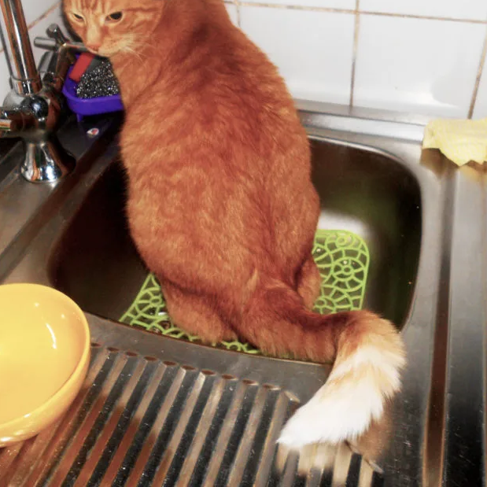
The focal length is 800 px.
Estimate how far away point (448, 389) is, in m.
0.558
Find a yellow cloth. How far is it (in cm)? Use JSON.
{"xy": [474, 141], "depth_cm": 73.0}
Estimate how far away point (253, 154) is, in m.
0.682
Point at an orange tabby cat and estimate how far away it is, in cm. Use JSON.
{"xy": [224, 186], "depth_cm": 66.7}
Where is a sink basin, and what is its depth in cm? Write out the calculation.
Pixel: (344, 206)
Opposite edges: (51, 254), (418, 212)
Size in pixels = √((418 − 51)² + (254 − 212)²) = 369 px
Actual size ≈ 35.5 cm
Distance from the camera = focal length × actual size ÷ size in pixels = 800 × 35.5 ÷ 369 = 77.0 cm
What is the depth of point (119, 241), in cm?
79.2
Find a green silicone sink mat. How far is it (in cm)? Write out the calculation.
Pixel: (330, 299)
Opposite edges: (120, 321), (367, 265)
Size in pixels = √((367 − 120)² + (321 − 265)²) = 253 px
Actual size ≈ 24.6 cm
Distance from the camera = focal length × actual size ÷ size in pixels = 800 × 24.6 ÷ 253 = 77.8 cm
